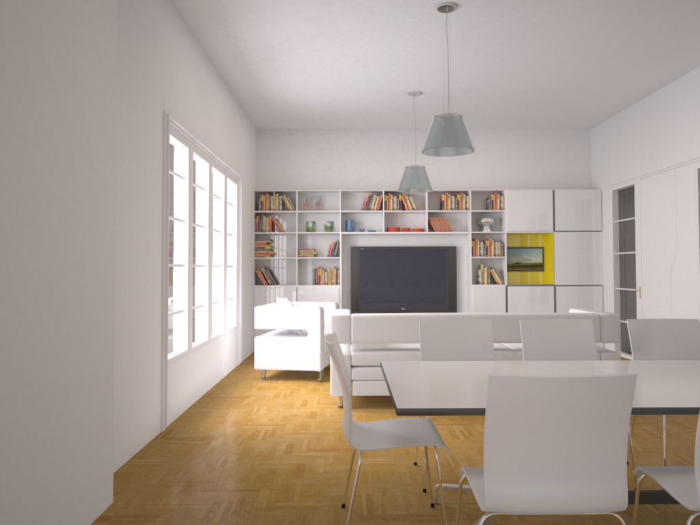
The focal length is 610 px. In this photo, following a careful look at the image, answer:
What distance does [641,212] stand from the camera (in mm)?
8070

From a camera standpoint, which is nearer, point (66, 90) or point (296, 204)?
point (66, 90)

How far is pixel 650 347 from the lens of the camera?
3.93 metres

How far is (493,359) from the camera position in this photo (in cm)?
389

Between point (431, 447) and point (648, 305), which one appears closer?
point (431, 447)

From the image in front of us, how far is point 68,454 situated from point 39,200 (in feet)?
3.82

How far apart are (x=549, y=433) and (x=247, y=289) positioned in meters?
7.14

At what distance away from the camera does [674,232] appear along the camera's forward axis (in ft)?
23.8

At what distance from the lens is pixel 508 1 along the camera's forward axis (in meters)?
5.07

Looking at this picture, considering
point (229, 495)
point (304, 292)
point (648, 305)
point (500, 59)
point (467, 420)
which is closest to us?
point (229, 495)

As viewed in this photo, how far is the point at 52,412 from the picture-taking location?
2.62 metres

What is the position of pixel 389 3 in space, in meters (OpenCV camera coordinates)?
(0.33, -2.08, 5.11)

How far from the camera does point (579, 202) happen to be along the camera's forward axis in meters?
9.32

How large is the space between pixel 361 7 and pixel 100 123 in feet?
9.35

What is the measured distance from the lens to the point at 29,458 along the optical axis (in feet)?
7.97

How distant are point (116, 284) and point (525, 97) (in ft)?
19.7

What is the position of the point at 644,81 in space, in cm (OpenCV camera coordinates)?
(354, -202, 728)

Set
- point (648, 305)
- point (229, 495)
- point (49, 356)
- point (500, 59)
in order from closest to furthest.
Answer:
point (49, 356) < point (229, 495) < point (500, 59) < point (648, 305)

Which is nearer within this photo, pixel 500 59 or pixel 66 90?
pixel 66 90

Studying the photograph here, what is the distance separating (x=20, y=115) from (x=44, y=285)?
0.70 meters

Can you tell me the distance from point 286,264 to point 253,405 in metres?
4.12

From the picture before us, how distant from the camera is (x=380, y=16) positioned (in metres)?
5.38

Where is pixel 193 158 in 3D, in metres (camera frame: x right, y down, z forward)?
(-1.53, -0.90, 5.93)
